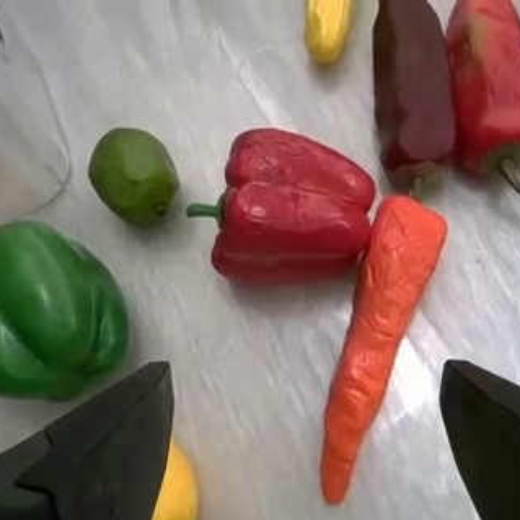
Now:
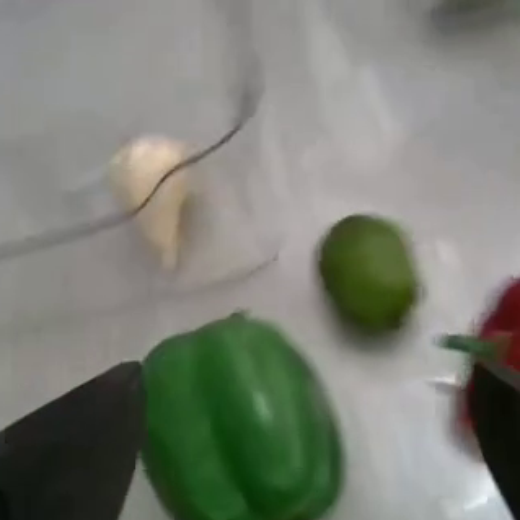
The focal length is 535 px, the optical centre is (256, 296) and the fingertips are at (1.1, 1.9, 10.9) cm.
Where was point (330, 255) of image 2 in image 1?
[93, 165]
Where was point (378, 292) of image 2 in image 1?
[135, 185]
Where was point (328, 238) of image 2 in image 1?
[93, 153]
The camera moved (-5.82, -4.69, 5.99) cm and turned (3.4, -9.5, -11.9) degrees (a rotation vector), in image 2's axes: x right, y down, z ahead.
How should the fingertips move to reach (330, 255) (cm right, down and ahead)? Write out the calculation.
Match in image 1: (93, 165)
Lens distortion: small
Without the rotation = (93, 165) rotated by (-3.4, 9.5, 11.9) degrees = (213, 181)
Parallax in x = 213 - 330 = -117 px
Pixels from centre = 213 - 256 = -43 px
Depth = (focal length · move right - pixels from centre · move ahead) / parallax = (535 · (-5.82) - (-43) · 5.99) / (-117) = (-3113.7 - (-257.57)) / (-117) = -2856.13 / (-117) = 24.4 cm
Right of the camera = (x - centre x) · depth / focal length = (330 - 256) · 24.4 / 535 = 3.4 cm
Down from the camera = (y - centre y) · depth / focal length = (255 - 296) · 24.4 / 535 = -1.9 cm
Offset = (right, down, depth) - fingertips = (3.4, -1.9, 24.4) - (1.1, 1.9, 10.9) = (2.3, -3.8, 13.5) cm
Between the fingers? no
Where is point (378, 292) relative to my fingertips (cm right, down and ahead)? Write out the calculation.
Match in image 1: (135, 185)
Lens distortion: small
Without the rotation = (135, 185) rotated by (-3.4, 9.5, 11.9) degrees = (247, 207)
Parallax in x = 247 - 378 = -131 px
Pixels from centre = 247 - 256 = -9 px
Depth = (focal length · move right - pixels from centre · move ahead) / parallax = (535 · (-5.82) - (-9) · 5.99) / (-131) = (-3113.7 - (-53.91)) / (-131) = -3059.79 / (-131) = 23.4 cm
Right of the camera = (x - centre x) · depth / focal length = (378 - 256) · 23.4 / 535 = 5.3 cm
Down from the camera = (y - centre y) · depth / focal length = (292 - 296) · 23.4 / 535 = -0.2 cm
Offset = (right, down, depth) - fingertips = (5.3, -0.2, 23.4) - (1.1, 1.9, 10.9) = (4.2, -2.1, 12.5) cm
Between the fingers? no
